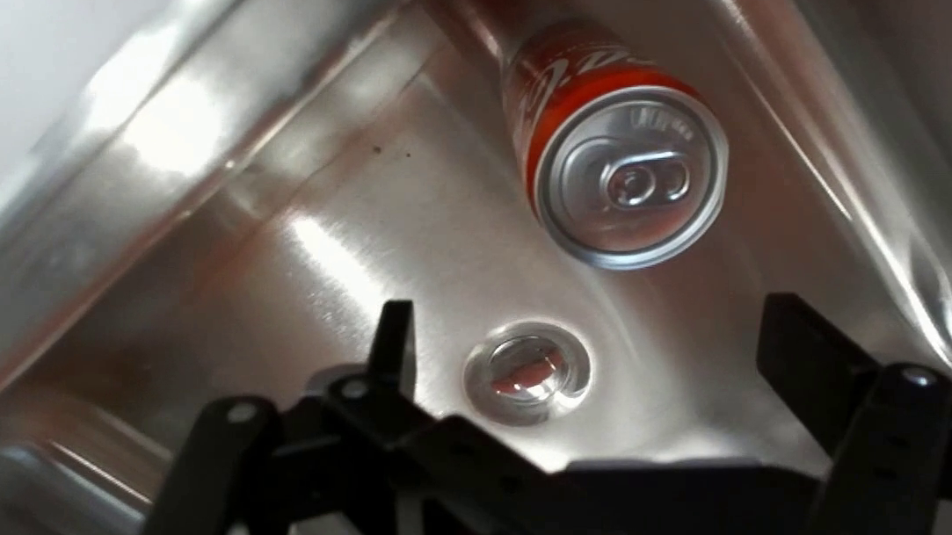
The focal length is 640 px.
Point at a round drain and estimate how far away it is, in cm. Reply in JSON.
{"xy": [528, 366], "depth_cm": 33.4}
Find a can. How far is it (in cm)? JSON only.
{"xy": [619, 138], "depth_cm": 17.2}
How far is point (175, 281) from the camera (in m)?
0.29
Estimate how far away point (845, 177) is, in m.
0.27
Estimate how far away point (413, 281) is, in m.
0.30
